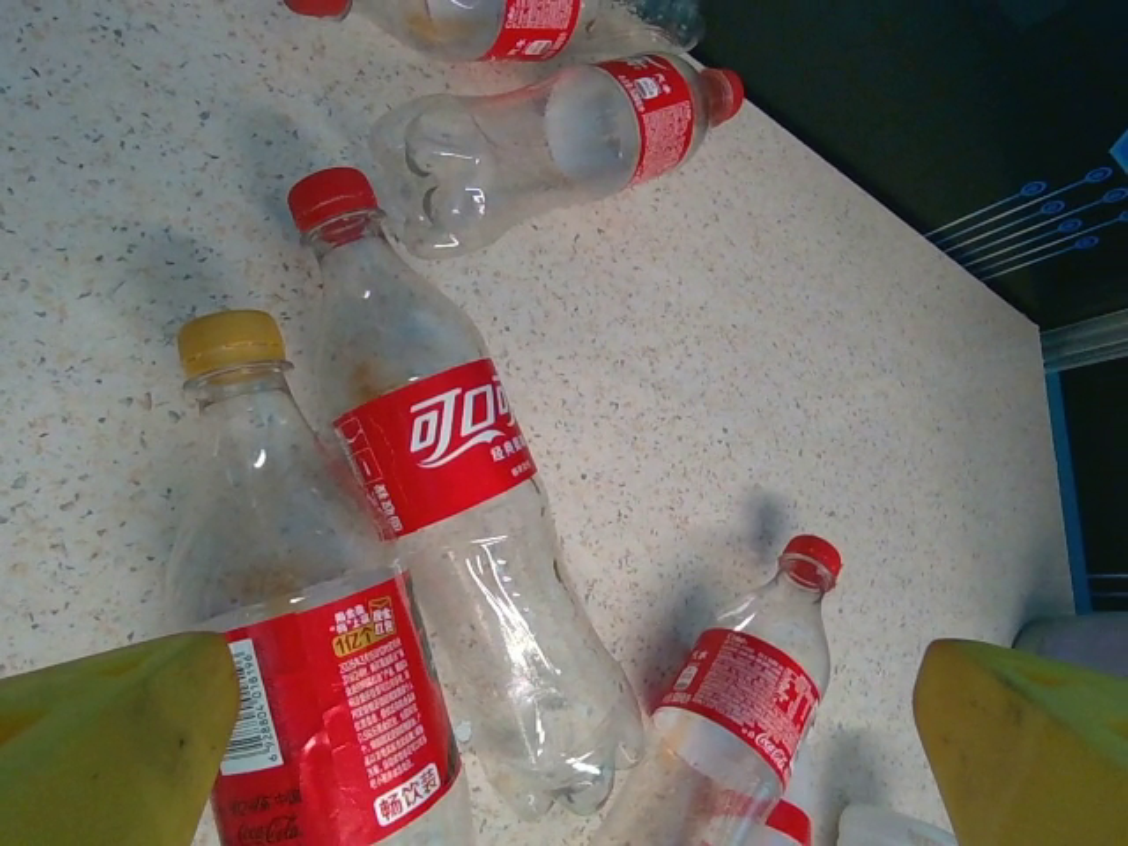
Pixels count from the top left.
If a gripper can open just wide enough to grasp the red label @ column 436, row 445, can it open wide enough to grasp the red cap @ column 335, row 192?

yes

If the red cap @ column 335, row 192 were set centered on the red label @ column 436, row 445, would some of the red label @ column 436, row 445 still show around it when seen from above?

yes

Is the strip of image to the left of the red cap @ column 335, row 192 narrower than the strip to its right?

yes

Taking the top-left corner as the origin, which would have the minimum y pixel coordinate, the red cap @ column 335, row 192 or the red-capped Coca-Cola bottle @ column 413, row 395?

the red cap

